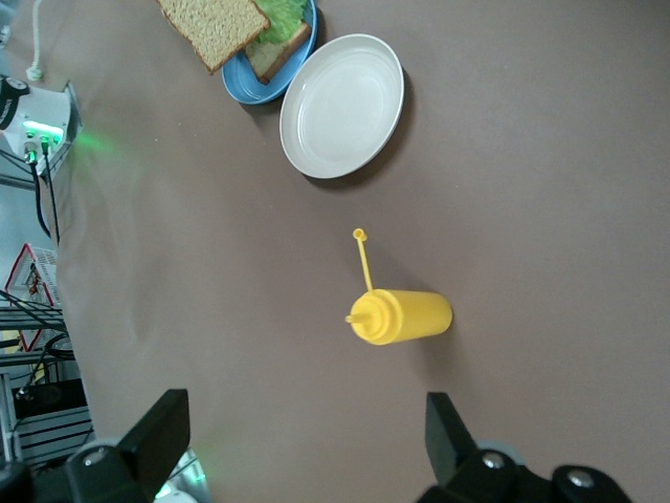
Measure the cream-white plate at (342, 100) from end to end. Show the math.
Real size ~ 19.8 cm
Edges: (300, 170), (385, 42)
Apparent size = sqrt((385 - 300)**2 + (170 - 42)**2) = 154 px
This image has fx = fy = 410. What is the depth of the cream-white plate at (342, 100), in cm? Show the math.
Depth = focal length * real size / apparent size = 410 * 19.8 / 154 = 52.7 cm
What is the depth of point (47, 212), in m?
1.061
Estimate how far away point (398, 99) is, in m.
0.497
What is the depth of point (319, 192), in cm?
57.3
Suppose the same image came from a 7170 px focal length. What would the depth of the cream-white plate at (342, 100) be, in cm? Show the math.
Depth = focal length * real size / apparent size = 7170 * 19.8 / 154 = 921.9 cm
